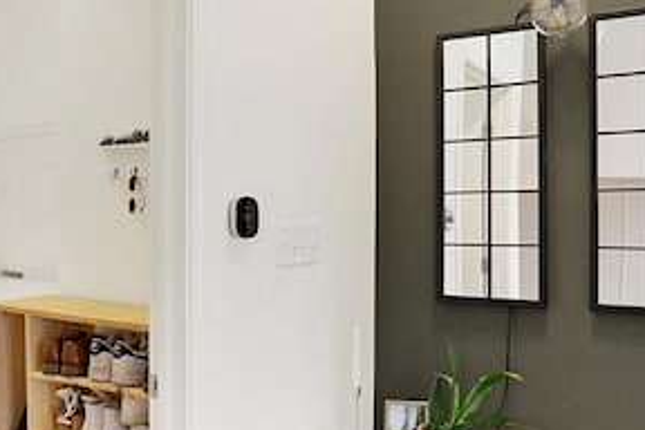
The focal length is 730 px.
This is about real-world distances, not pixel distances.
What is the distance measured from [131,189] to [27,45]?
1.30 metres

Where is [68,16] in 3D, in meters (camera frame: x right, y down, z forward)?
(-0.91, -0.71, 2.52)

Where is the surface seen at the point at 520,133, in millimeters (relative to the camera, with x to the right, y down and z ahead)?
(557, -234, 2158)

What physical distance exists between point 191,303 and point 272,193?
408mm

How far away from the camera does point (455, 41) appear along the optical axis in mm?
2248

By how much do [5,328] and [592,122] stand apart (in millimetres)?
1921

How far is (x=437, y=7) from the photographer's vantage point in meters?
2.29

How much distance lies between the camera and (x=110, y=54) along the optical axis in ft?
7.88

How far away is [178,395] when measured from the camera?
5.20 ft

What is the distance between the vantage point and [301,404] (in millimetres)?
2009

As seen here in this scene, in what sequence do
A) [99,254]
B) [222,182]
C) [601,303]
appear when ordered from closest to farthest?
[222,182]
[601,303]
[99,254]

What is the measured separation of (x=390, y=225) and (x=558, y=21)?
776mm

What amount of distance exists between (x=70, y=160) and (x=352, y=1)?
1126 millimetres

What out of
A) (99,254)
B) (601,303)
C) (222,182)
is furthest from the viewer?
(99,254)

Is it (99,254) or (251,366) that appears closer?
(251,366)

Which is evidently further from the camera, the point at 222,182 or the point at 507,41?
the point at 507,41

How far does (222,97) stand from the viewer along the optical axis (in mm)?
1697

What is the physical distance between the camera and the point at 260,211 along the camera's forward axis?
183 centimetres

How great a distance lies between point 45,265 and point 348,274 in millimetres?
1566

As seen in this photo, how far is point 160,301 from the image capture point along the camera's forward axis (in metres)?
1.61

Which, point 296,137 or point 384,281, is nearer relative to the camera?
point 296,137

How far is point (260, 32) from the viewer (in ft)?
6.02

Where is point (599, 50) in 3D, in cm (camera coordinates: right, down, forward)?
(73, -44, 206)
